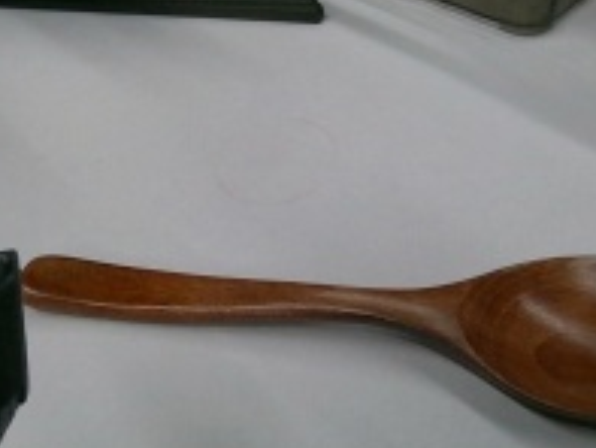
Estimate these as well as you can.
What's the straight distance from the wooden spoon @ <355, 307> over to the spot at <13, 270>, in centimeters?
9.5 cm.

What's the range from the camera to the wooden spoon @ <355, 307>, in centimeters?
15.8 cm.

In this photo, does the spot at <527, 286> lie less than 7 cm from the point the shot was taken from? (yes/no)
No.

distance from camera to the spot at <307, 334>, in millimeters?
165 mm.

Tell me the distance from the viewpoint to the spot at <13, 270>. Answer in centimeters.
7.7 cm.

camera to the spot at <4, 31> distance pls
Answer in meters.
0.285 m.

